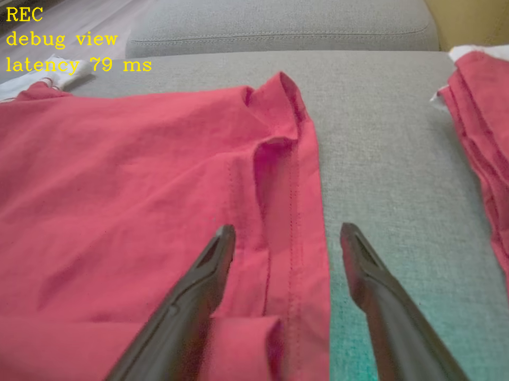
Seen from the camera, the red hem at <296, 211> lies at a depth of 13 centimeters.
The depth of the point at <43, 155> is 17 centimeters.
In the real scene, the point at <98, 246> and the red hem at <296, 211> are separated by 9 centimeters, point to point.
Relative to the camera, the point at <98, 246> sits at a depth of 12 centimeters.
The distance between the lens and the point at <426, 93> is 19 centimeters.
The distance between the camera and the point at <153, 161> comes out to 15 centimeters.
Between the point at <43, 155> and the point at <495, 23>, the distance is 51 centimeters.
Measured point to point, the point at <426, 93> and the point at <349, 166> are 11 centimeters apart.
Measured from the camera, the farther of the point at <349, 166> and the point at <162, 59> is the point at <162, 59>.
